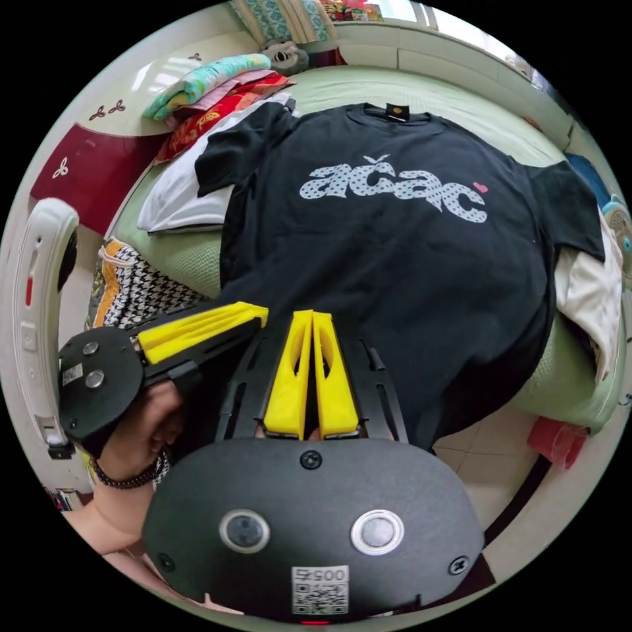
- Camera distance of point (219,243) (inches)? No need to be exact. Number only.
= 11
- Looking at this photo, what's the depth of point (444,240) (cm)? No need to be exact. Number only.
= 18
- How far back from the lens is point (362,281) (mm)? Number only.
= 195
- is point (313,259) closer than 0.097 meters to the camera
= no
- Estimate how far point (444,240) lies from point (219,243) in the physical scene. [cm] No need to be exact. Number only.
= 33
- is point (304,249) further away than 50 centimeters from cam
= no
